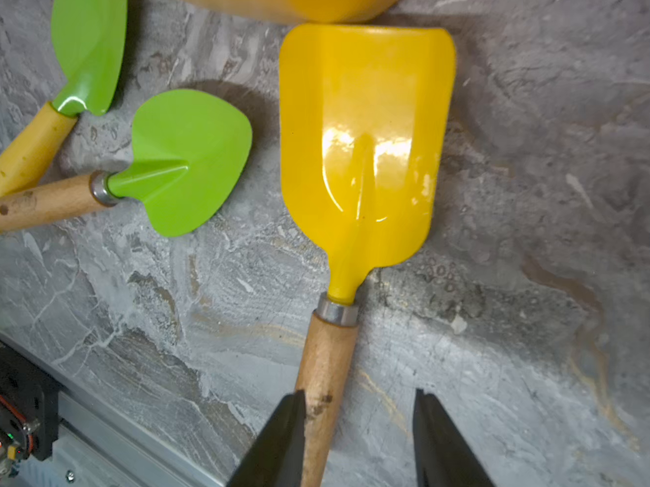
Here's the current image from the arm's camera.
<question>If an object sitting exactly at the photo's centre swapped places with the yellow handle at (17, 170), which way would the yellow handle at (17, 170) move, left or right?</question>
<answer>right</answer>
<question>Is a leftward sweep from the image centre the one that risks meeting the yellow handle at (17, 170)?</question>
<answer>yes</answer>
<question>A curtain drawn across the picture starting from the right side would cover which first, the wooden handle at (57, 201) or the shovel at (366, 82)?</question>
<answer>the shovel</answer>
<question>Along the camera's left-right direction, which way would the wooden handle at (57, 201) have to move to get closer to the shovel: left or right?</question>
<answer>right</answer>
